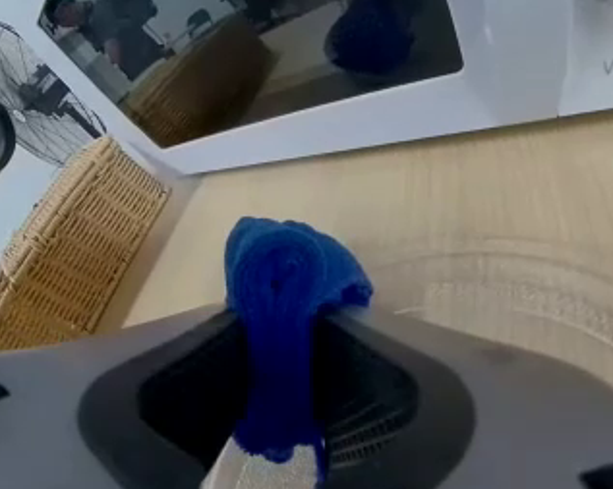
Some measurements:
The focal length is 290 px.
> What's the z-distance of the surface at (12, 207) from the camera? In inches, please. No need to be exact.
Depth: 71 in.
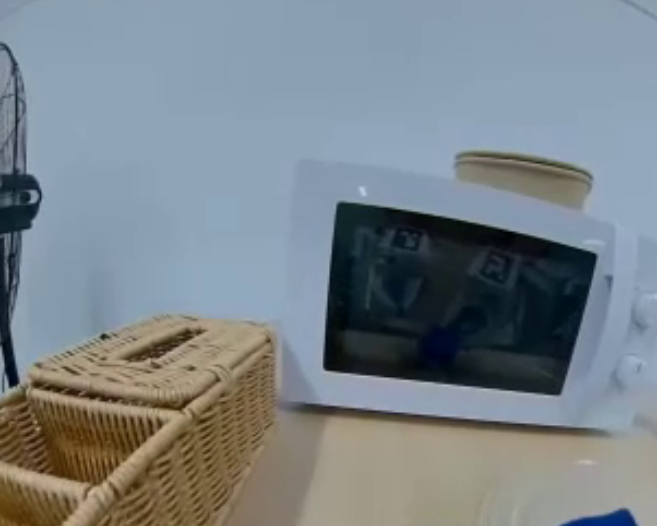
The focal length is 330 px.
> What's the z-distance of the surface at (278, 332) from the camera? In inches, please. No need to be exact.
Depth: 14 in.
